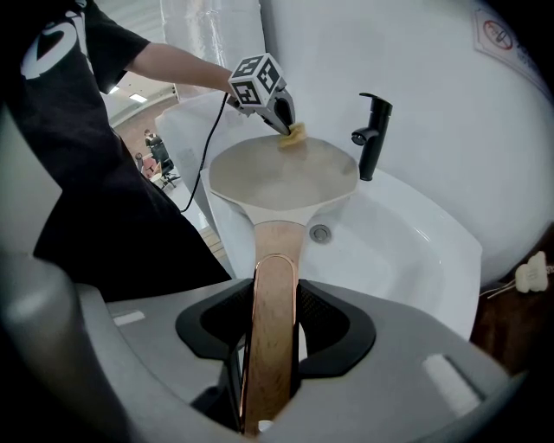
Operator: Farther one, the spot at pixel [219, 222] or the spot at pixel [366, 176]?
Robot: The spot at pixel [366, 176]
Operator: the depth at the spot at pixel [235, 104]? Round it.
Robot: Approx. 10 in
Operator: What's the z-distance of the spot at pixel [371, 285] from the camera? Round it.
Robot: Approx. 6 in
Operator: How much distance lies between the spot at pixel [366, 176] and the spot at pixel [371, 285], point to point? Round it.
Robot: Approx. 10 in
Operator: Camera-to-spot at pixel [192, 151] range? Round it.
Robot: Approx. 15 in
